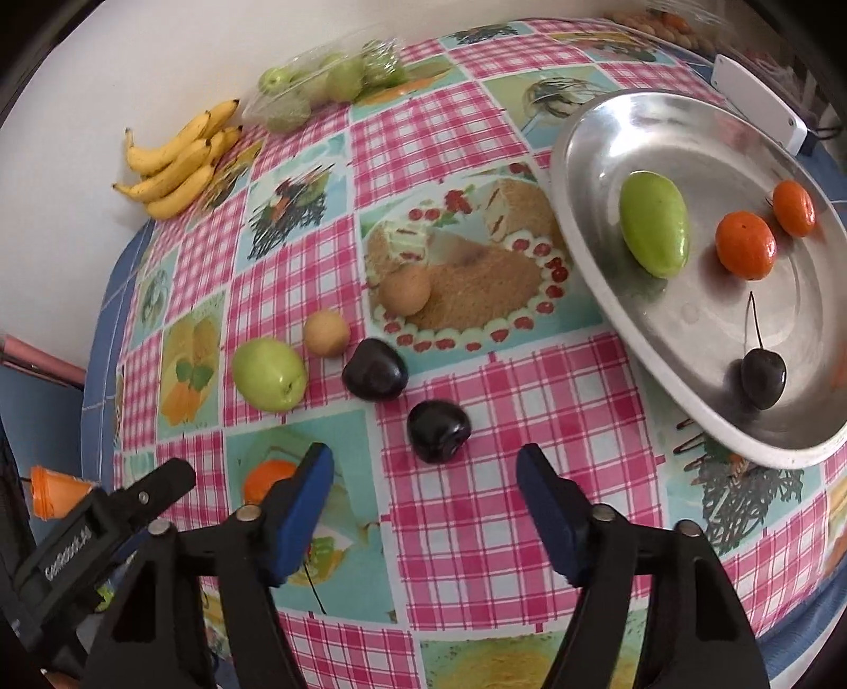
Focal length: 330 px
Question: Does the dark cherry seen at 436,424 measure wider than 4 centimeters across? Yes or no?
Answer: no

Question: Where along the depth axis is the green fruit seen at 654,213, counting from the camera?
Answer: 10.2 centimeters.

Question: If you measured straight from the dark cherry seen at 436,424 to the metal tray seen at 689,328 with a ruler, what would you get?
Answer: About 12.8 centimeters, straight-line.

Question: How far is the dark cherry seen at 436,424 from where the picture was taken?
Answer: About 12.6 centimeters from the camera.

